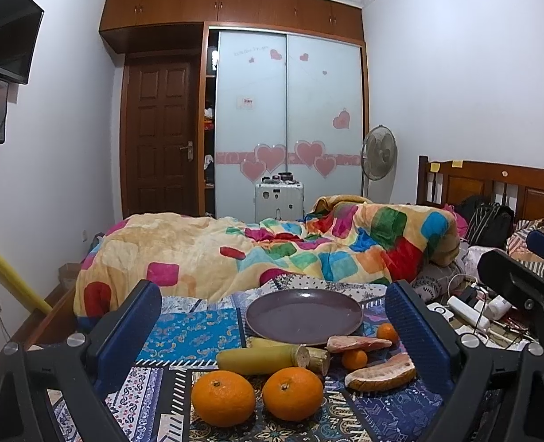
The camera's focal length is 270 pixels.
How far from the camera would you say the point at (x=200, y=109) is? No need to be exact. approx. 2.1 m
From the camera, how far is the point at (x=44, y=277)? No need to be exact. approx. 1.2 m
What's the z-distance of the point at (x=40, y=174) from the camera? No need to be exact. approx. 1.2 m
What's the spatial distance between the point at (x=200, y=109) and the point at (x=48, y=198)? No need to be exact. approx. 1.4 m
Please tell me the depth of the point at (x=227, y=193) as seen from the camera. No need to be exact. approx. 2.3 m
